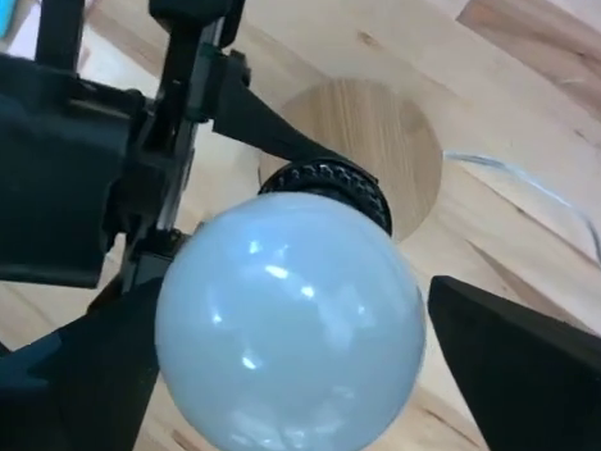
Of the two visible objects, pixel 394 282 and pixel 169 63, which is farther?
pixel 169 63

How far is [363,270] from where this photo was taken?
0.289ft

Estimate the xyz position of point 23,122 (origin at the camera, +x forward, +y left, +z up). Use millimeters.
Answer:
(92, 64, 24)

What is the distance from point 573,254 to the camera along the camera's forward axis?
0.36 m

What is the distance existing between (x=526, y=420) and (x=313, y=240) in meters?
0.05

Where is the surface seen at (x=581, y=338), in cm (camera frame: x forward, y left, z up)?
(7.4, -4.8, -1.9)

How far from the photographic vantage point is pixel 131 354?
0.261 ft

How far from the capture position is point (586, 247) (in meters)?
0.36

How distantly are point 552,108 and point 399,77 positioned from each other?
0.410 feet

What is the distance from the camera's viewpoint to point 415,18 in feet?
1.19

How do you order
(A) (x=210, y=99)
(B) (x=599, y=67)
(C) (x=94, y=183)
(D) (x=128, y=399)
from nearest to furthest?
(D) (x=128, y=399) → (C) (x=94, y=183) → (A) (x=210, y=99) → (B) (x=599, y=67)

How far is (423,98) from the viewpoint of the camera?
369mm

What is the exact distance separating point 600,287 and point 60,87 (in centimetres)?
41.2

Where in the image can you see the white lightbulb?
(290, 331)

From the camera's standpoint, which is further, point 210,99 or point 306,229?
point 210,99

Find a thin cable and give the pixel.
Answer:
(596,240)

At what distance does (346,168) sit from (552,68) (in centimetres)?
27.4

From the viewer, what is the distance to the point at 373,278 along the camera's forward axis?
0.291ft

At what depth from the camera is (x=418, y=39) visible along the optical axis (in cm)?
36.4
